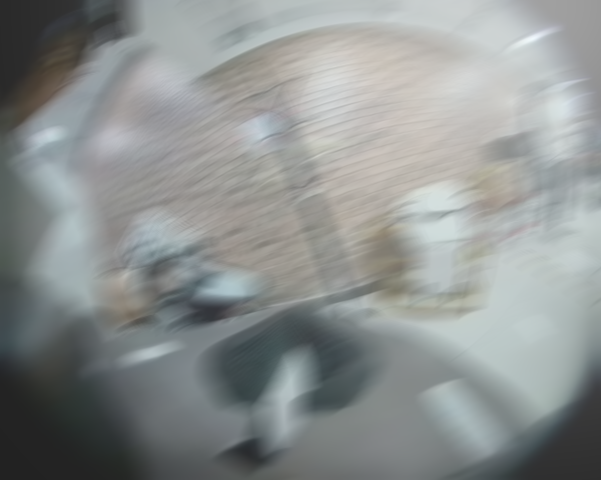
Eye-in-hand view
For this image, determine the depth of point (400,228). 572 millimeters
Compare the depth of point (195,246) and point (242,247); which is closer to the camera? point (195,246)
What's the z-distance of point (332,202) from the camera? 908 millimeters
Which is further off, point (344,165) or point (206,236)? point (206,236)
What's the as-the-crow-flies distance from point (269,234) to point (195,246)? 839 millimeters
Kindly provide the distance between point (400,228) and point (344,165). 518 millimeters
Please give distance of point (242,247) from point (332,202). 749 millimeters
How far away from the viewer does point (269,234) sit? 1008 millimeters
